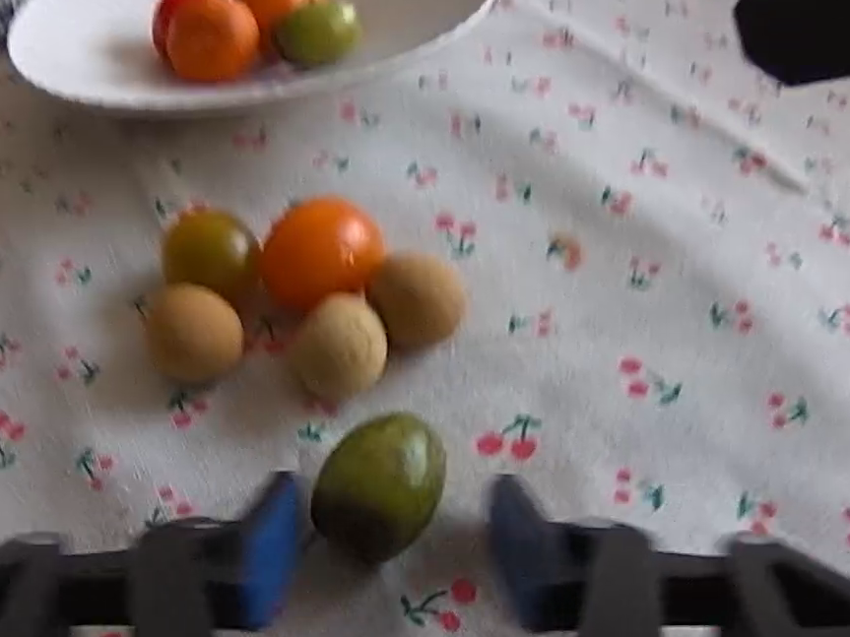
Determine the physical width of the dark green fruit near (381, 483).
2.6cm, roughly.

